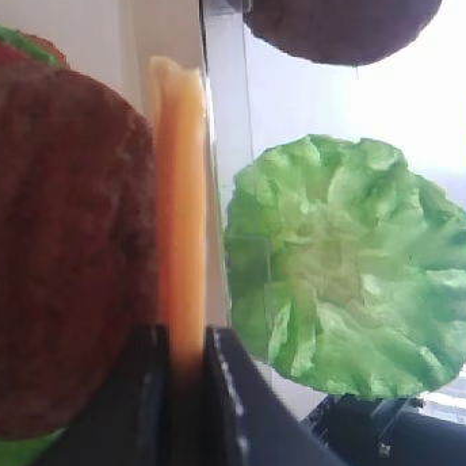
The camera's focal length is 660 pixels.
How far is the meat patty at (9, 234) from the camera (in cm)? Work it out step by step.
Real size ≈ 8.5 cm
Endpoints: (5, 67), (16, 437)
Apparent size = sqrt((16 - 5)^2 + (437 - 67)^2) = 370 px
Depth = focal length * real size / apparent size = 660 * 8.5 / 370 = 15.2 cm
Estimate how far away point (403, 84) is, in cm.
46.7
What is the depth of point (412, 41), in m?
0.24
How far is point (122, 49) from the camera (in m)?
0.23
